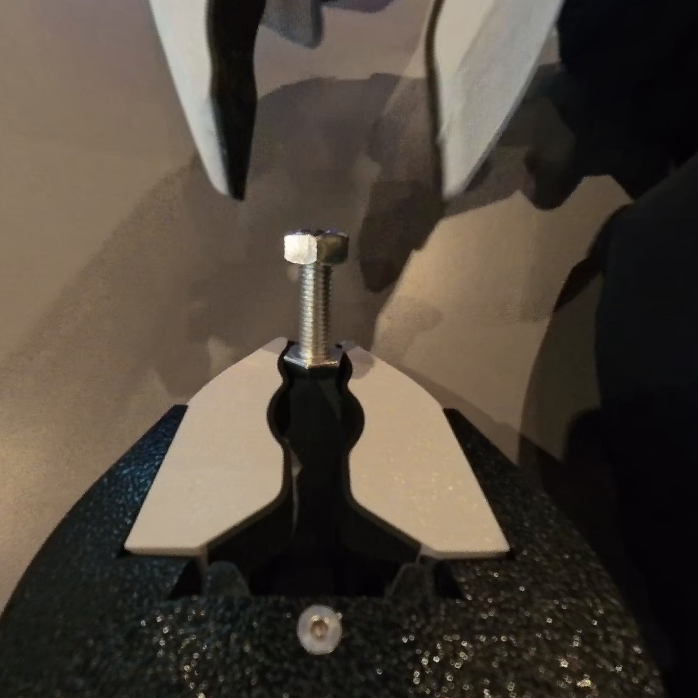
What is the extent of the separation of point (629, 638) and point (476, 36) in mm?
94

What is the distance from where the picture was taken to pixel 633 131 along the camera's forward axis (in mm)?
214

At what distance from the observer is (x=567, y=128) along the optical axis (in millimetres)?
210

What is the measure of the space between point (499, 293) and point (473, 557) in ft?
0.43

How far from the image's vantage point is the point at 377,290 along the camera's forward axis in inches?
6.48

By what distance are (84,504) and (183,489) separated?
0.059 feet

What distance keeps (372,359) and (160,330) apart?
0.289ft

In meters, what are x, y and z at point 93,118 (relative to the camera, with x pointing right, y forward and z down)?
(-0.121, 0.170, -0.107)

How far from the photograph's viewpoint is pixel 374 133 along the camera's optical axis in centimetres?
19.2

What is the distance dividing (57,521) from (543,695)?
0.474 feet

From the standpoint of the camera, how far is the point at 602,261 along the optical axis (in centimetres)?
18.5

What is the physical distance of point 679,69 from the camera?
0.18m

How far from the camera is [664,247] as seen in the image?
123 millimetres

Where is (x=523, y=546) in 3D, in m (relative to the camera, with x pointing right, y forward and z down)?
(0.029, 0.065, 0.035)

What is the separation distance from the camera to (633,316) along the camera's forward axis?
0.417 ft

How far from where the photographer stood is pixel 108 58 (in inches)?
7.17

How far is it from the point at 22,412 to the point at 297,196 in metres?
0.14

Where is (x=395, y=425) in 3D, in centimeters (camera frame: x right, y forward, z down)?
(1.0, 9.0, 1.9)
